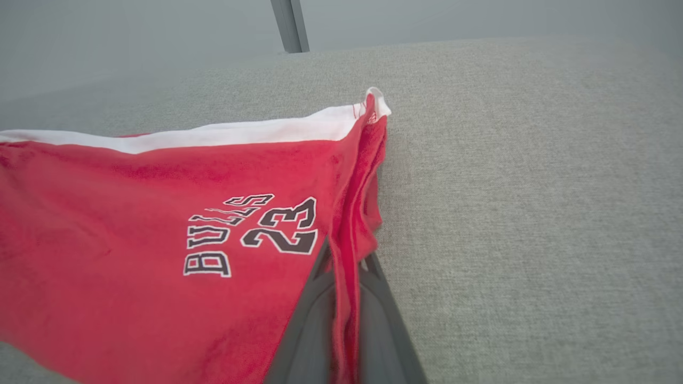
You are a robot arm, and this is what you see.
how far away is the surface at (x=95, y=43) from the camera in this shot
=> 598 mm
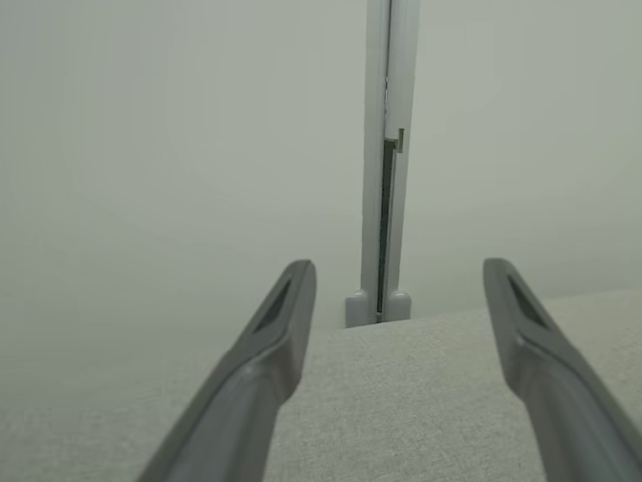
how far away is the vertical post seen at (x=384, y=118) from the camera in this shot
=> 606 mm
